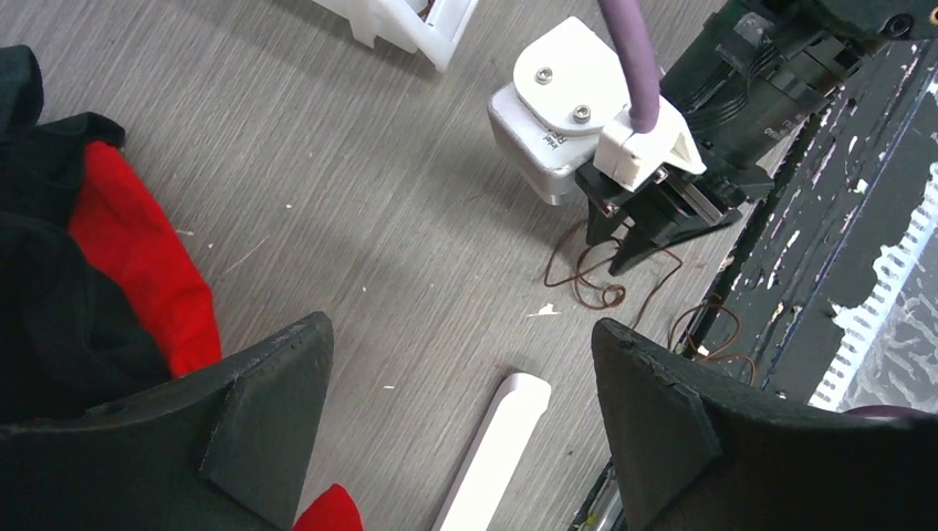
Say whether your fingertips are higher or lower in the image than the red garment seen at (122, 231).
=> In the image, the fingertips appear lower than the red garment seen at (122, 231).
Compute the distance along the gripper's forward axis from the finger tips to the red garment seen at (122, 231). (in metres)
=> That'd be 0.122 m.
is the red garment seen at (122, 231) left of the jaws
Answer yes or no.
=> yes
